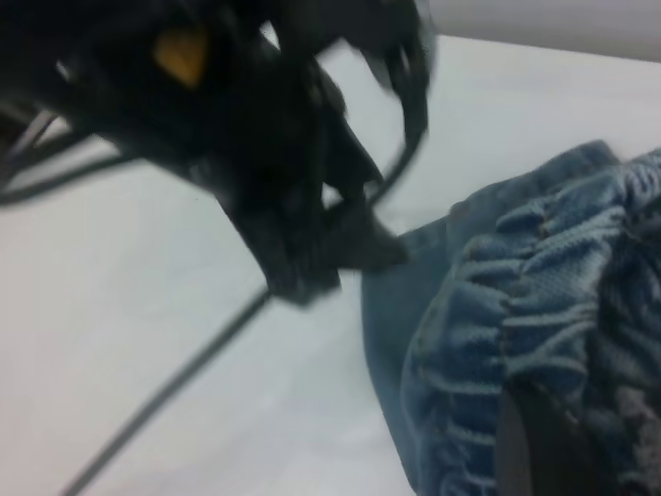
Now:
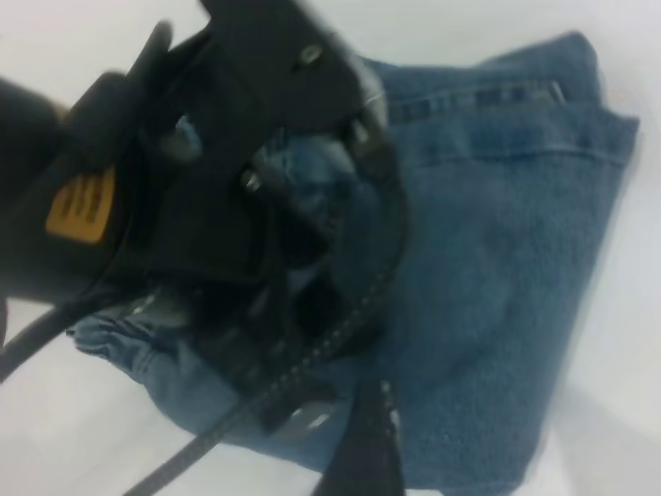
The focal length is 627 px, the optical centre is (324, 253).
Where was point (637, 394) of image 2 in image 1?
out of view
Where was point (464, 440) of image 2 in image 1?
out of view
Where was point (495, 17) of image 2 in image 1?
out of view
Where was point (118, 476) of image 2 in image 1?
out of view
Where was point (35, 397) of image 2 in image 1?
[209, 466]
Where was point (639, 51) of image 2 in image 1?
out of view
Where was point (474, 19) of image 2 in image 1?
out of view
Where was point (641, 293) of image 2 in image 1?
out of view
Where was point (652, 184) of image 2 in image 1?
out of view
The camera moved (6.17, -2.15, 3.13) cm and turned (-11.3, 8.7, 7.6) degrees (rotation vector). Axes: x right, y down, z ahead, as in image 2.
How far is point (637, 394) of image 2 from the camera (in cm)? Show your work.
Match in image 1: out of view, so can't triangulate
Depth ≈ 28.4 cm
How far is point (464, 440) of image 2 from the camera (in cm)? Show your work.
Match in image 1: out of view, so can't triangulate
Depth ≈ 29.6 cm
